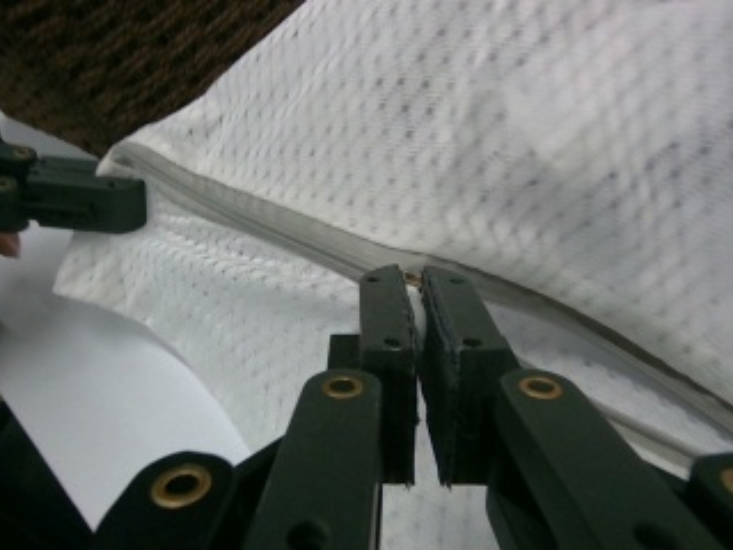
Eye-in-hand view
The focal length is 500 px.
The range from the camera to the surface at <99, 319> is 0.229 metres.
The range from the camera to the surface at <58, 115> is 0.288 metres.
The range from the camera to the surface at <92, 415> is 0.200 metres.
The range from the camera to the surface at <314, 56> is 0.139 metres.
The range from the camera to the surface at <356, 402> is 0.065 metres.
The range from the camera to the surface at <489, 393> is 0.073 metres.
